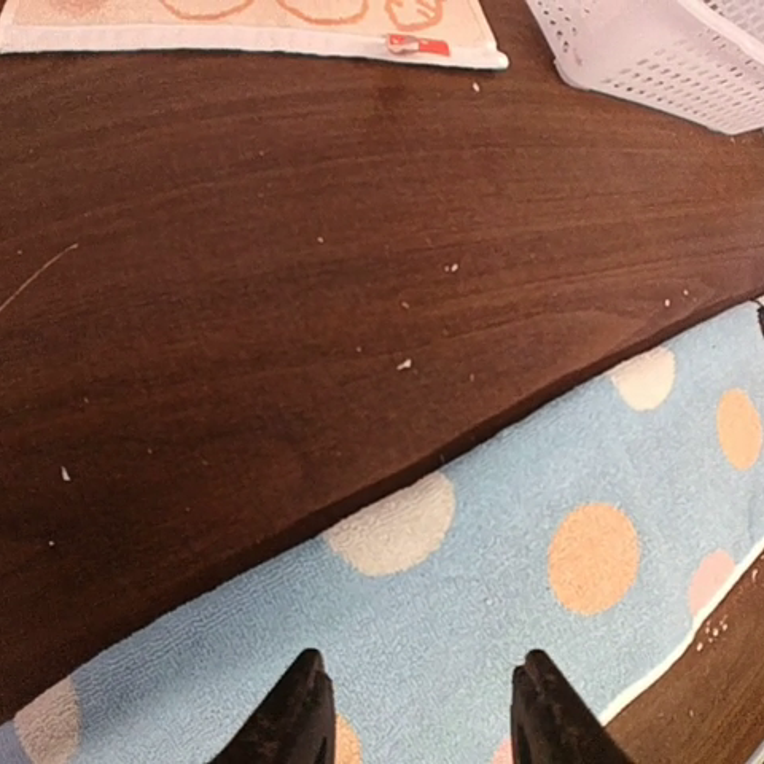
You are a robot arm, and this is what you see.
If the blue towel near 586,537 were slid sideways to the farther side edge of the photo, which edge would it reach, left or right?
[A] right
[B] left

B

Which side edge of the frame is the blue towel near 586,537 farthest from: left or right?
[A] right
[B] left

B

